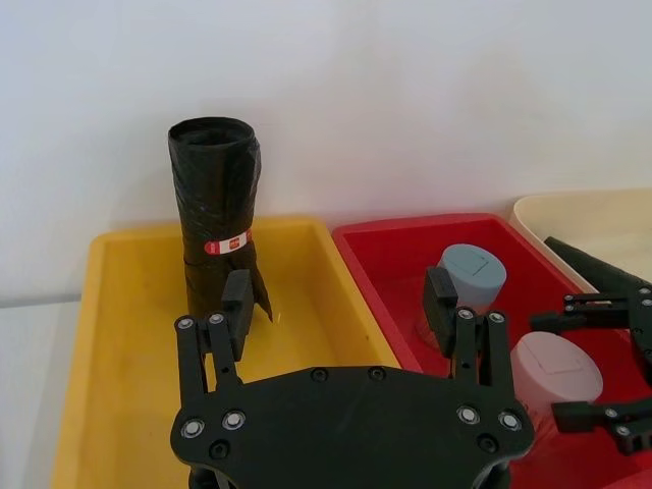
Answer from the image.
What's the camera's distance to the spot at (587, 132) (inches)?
The camera is 15.7 inches from the spot at (587, 132).
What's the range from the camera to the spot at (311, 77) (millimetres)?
282 millimetres or so.
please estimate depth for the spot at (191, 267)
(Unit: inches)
Roughly 11.3 inches from the viewpoint.
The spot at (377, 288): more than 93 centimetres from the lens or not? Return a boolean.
false
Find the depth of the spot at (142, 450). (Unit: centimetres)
25.1 centimetres, roughly.
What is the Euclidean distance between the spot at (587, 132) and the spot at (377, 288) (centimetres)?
Around 26.3 centimetres.
